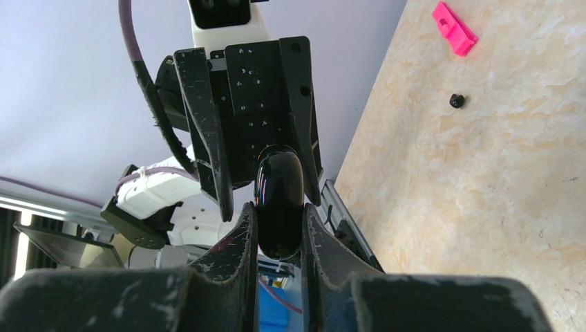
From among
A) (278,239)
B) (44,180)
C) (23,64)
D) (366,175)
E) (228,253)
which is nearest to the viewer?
(228,253)

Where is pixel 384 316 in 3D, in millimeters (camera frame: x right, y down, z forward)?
(9, 15, 31)

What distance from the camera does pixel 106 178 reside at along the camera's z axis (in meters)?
0.790

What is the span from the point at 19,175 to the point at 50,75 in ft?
0.946

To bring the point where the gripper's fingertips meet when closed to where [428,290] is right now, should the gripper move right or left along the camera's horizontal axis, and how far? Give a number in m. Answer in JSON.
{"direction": "right", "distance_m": 0.019}

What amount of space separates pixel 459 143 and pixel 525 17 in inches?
6.20

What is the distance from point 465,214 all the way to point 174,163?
371mm

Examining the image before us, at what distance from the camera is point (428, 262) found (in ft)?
1.258

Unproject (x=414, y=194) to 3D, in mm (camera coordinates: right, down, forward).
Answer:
(184, 40, 449)

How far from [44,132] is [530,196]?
3.150 ft

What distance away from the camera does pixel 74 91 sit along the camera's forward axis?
0.702 m

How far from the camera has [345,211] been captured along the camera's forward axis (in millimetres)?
668

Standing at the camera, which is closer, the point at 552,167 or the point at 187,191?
the point at 552,167

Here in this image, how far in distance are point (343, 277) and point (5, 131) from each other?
38.45 inches

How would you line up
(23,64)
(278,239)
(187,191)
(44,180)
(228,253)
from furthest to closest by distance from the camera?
1. (44,180)
2. (23,64)
3. (187,191)
4. (278,239)
5. (228,253)

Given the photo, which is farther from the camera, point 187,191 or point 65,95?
point 65,95

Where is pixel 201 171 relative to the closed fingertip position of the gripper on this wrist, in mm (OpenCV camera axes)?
(-63, -18, 69)

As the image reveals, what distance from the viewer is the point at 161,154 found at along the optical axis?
0.780m

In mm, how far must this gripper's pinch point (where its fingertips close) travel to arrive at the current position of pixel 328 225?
591

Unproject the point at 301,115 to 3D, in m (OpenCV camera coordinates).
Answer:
(0.005, -0.034, 0.191)

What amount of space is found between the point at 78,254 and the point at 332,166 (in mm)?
718

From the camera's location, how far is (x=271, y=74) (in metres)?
0.213

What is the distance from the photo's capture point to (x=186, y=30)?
68.5 cm

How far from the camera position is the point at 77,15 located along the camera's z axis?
2.099 feet

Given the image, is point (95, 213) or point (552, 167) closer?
point (552, 167)

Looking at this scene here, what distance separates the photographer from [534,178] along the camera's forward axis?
0.279 m

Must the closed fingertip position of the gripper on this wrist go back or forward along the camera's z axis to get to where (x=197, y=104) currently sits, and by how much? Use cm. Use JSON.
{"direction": "forward", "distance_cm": 4.4}
